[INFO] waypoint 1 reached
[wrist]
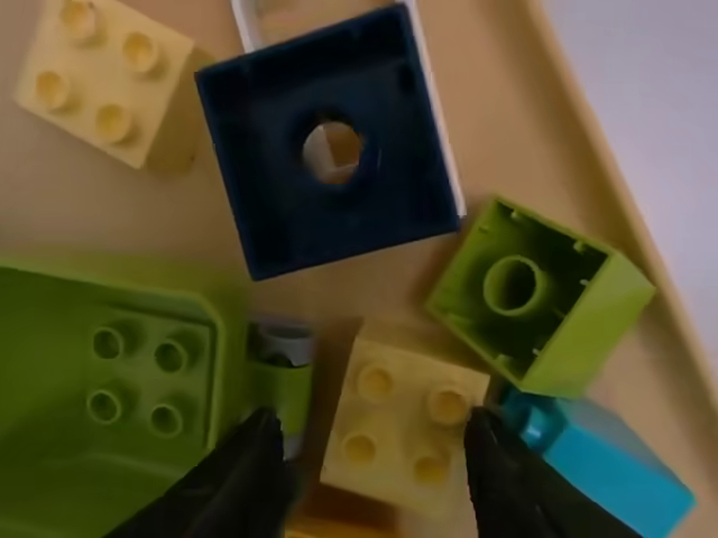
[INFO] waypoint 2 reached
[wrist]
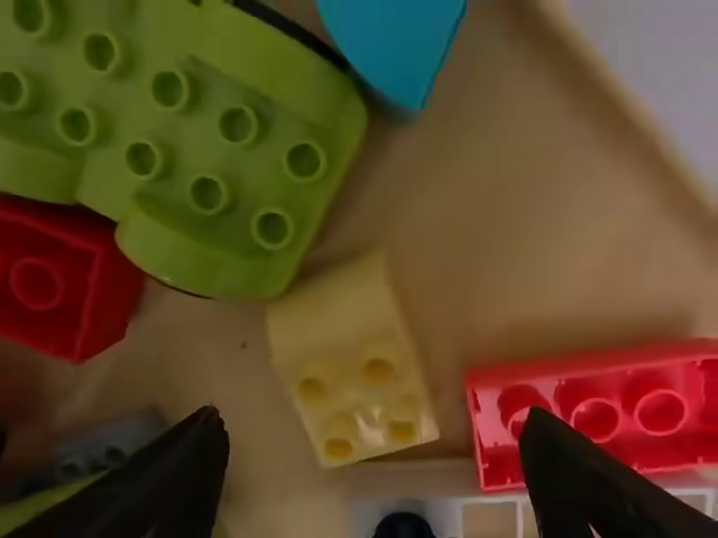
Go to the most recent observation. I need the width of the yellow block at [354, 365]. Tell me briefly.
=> From the image, the width of the yellow block at [354, 365] is estimated at 3.5 centimetres.
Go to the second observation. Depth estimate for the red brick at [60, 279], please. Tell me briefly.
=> Looking through the camera, the red brick at [60, 279] is about 10.3 centimetres away.
